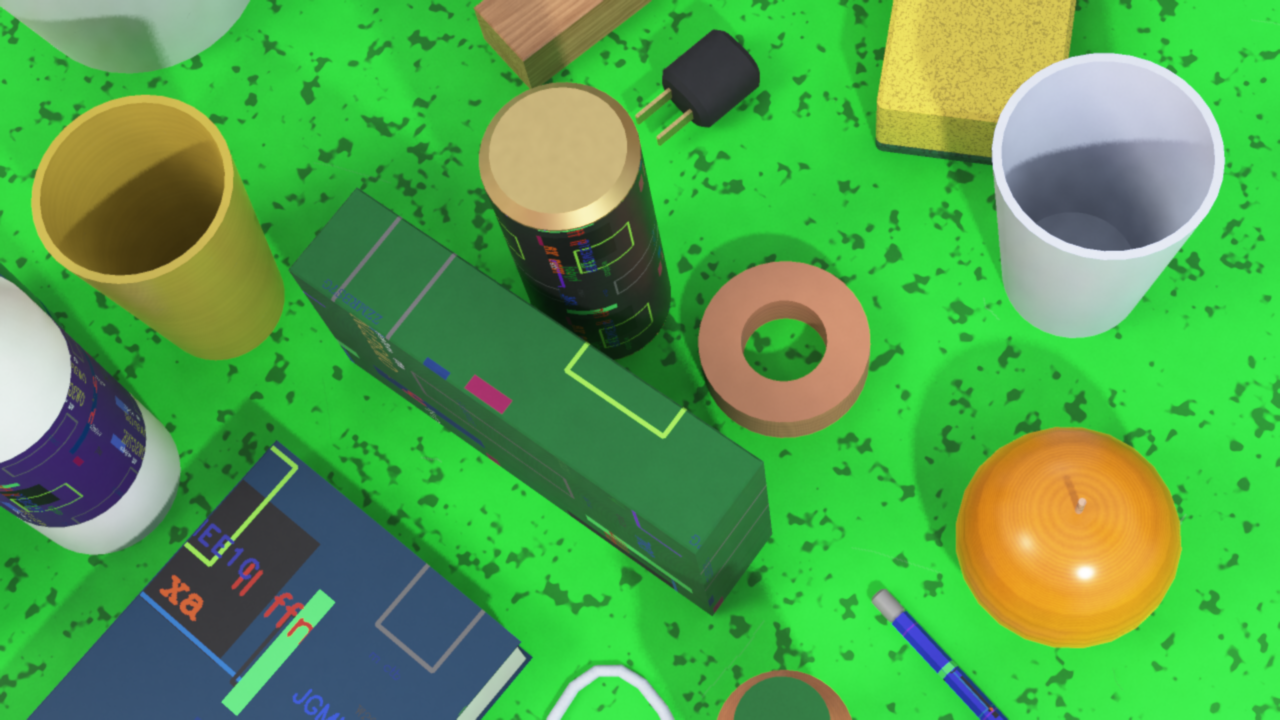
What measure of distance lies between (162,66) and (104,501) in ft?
0.670

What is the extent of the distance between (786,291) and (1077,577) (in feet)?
0.525

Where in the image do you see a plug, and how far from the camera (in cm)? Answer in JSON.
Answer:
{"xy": [705, 82], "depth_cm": 76.2}

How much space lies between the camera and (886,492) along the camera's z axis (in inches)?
28.52

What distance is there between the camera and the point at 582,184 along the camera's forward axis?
63.0 cm

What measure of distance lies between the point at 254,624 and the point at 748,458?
0.194 meters

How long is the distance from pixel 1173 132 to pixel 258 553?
0.355 metres

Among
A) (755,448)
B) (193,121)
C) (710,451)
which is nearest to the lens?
(710,451)

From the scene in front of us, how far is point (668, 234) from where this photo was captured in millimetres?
768

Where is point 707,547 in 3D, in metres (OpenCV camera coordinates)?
(0.022, 0.061, 0.637)

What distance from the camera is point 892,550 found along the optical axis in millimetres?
717

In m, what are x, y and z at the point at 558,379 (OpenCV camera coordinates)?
(-0.027, 0.006, 0.651)

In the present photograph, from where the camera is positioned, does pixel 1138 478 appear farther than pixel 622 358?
No

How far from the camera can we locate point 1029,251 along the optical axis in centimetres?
66.3

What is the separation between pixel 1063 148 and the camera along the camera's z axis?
2.325ft

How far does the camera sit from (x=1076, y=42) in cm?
77.9

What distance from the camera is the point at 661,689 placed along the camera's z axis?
708 mm

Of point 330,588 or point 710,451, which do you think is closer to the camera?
point 710,451
